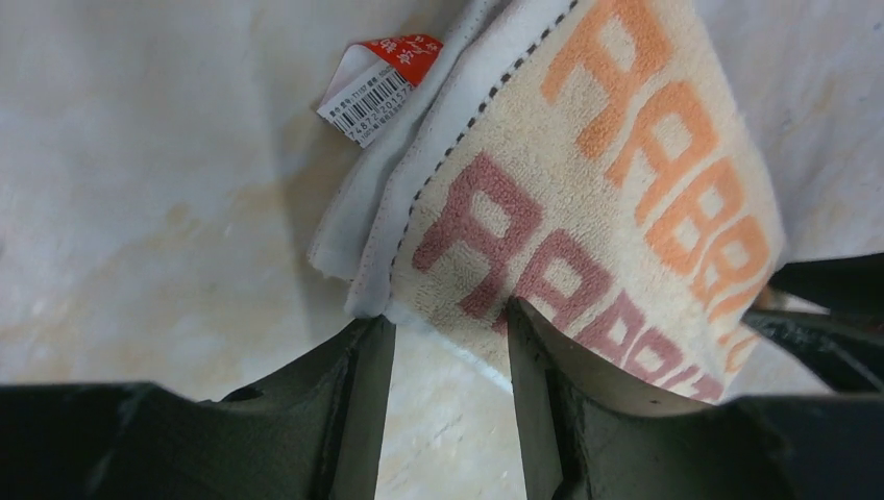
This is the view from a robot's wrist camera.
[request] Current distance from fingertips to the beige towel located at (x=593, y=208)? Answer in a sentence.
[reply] Measured at the fingertips, my distance to the beige towel is 6.0 cm.
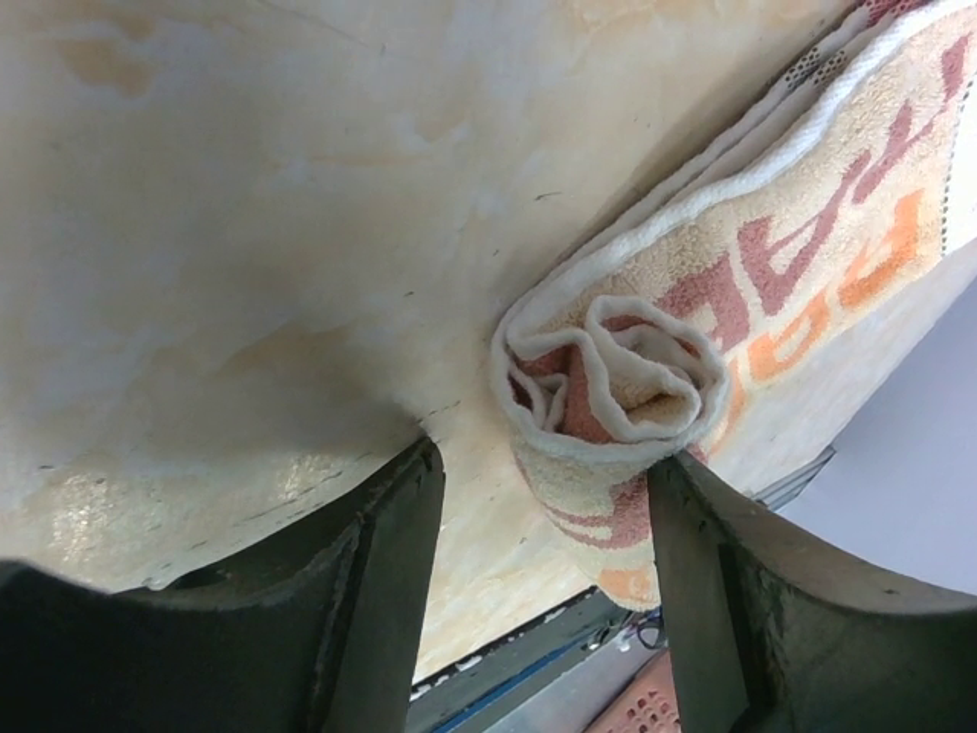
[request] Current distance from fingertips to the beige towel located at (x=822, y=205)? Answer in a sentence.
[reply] Measured at the fingertips, my distance to the beige towel is 9.0 cm.
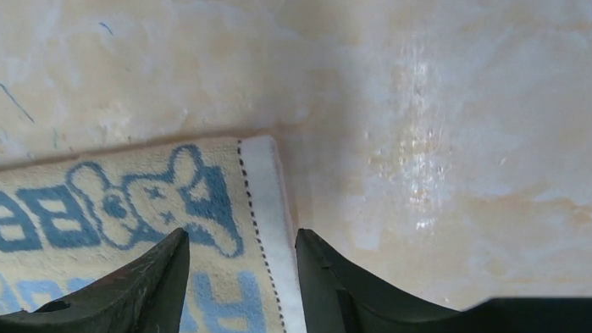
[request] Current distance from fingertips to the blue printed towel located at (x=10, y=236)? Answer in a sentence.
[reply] Measured at the fingertips, my distance to the blue printed towel is 15.5 cm.
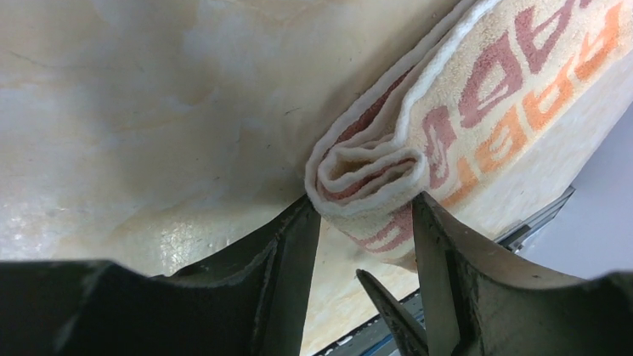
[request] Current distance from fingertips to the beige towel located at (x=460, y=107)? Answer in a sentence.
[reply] Measured at the fingertips, my distance to the beige towel is 5.7 cm.
